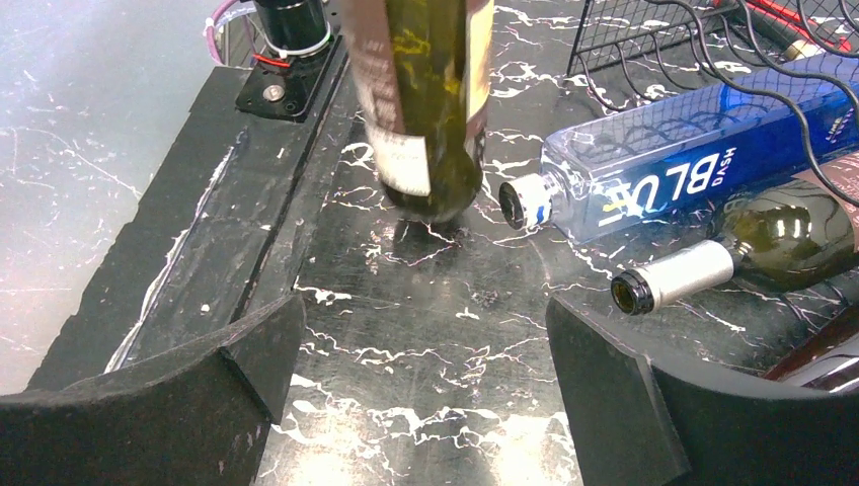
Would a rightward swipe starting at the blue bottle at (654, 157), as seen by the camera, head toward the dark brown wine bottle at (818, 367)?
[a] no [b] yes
[b]

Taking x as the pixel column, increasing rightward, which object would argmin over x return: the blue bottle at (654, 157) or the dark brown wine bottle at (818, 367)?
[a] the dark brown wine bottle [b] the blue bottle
[b]

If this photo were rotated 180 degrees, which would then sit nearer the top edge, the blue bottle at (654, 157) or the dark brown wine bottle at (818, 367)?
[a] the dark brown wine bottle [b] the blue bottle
[a]

